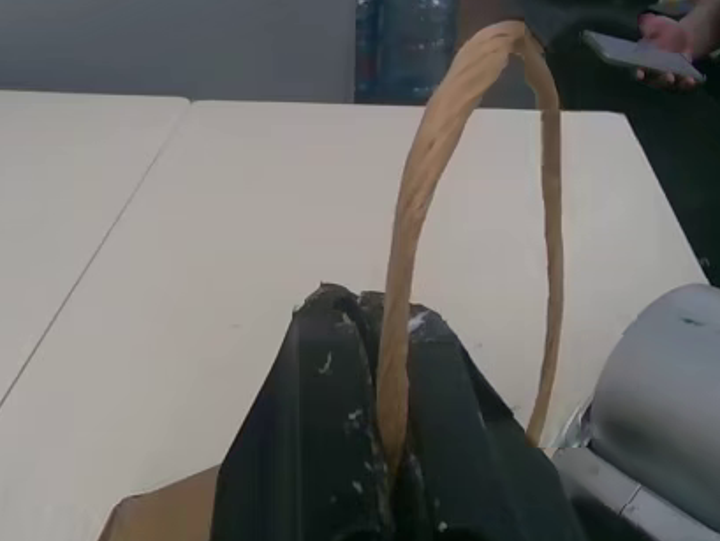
The depth of the surface at (710,44) is ninety-seven centimetres.
The camera's distance to the surface at (375,392) comes out to seven centimetres.
The real-world distance between the surface at (483,437) and the surface at (710,44) is approximately one hundred seven centimetres.
Comparing how far the surface at (523,471) and the surface at (110,217) are from the camera, the nearer is the surface at (523,471).
The image puts the surface at (483,437) at a depth of seven centimetres.
The scene depth at the surface at (430,173) is seven centimetres.
Between the surface at (110,217) and the surface at (317,379), the distance is forty-four centimetres.
